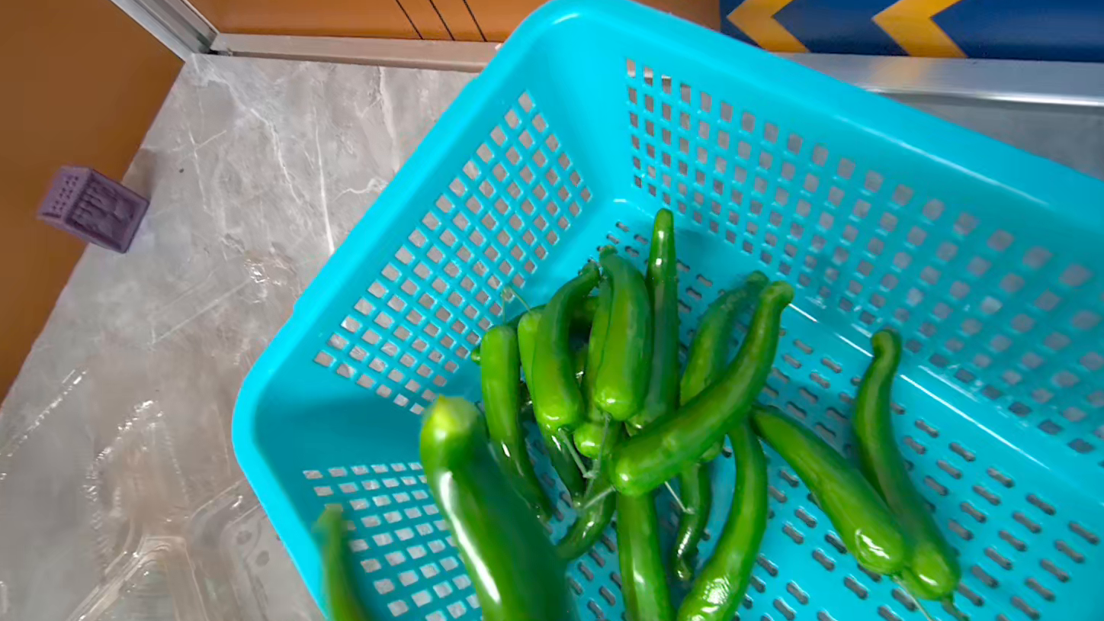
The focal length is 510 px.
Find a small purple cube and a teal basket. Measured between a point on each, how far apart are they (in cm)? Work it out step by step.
Small purple cube: at (91, 204), depth ≈ 48.6 cm
Teal basket: at (1092, 322), depth ≈ 16.2 cm
Offset across the image ≈ 61.7 cm
Depth offset = 48.6 - 16.2 = 32.4 cm
Total distance = sqrt(offset across the image^2 + depth offset^2) = sqrt(61.7^2 + 32.4^2) = 69.7 cm
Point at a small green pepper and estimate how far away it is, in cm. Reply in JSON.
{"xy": [853, 506], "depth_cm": 20.1}
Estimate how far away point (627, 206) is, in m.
0.312
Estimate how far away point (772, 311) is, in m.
0.199
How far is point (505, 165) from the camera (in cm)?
26.7
